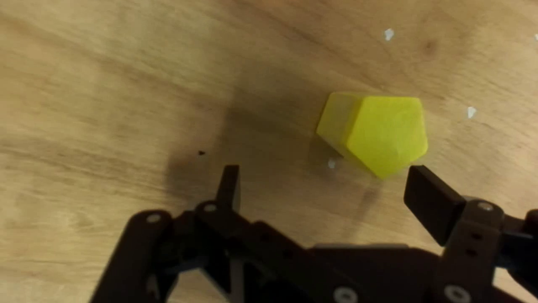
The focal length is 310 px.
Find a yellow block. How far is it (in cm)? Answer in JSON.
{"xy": [370, 125], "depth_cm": 13.4}
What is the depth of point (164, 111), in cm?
16.1
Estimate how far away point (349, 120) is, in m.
0.14
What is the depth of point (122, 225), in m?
0.17
